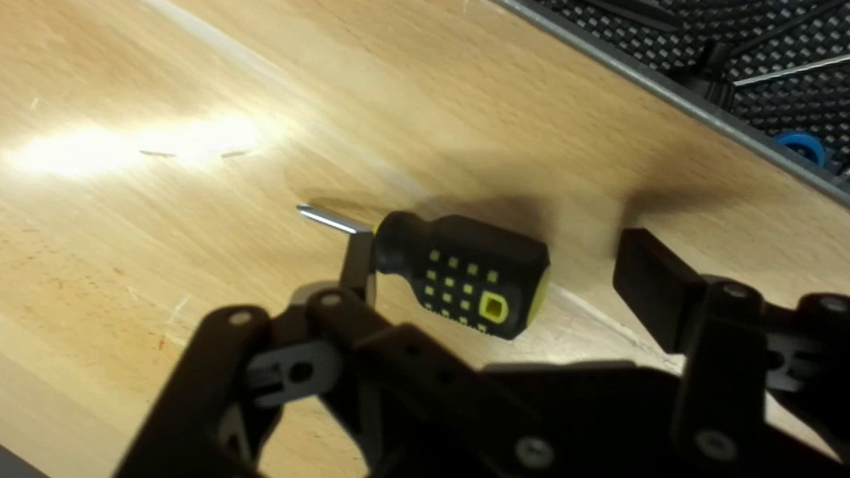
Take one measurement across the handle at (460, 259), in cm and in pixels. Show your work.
Actual size ≈ 3.4 cm
Opposite edges: (441, 315), (474, 219)
Size in the image = √((474 − 441)² + (315 − 219)²) = 102 px
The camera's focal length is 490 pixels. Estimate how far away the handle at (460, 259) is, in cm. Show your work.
Distance = focal length × actual size / size in the image = 490 × 3.4 / 102 = 16.3 cm
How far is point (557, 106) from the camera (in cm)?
15.5
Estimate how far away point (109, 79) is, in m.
0.20
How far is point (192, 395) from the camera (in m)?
0.08
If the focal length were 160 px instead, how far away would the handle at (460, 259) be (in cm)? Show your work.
Distance = focal length × actual size / size in the image = 160 × 3.4 / 102 = 5.3 cm
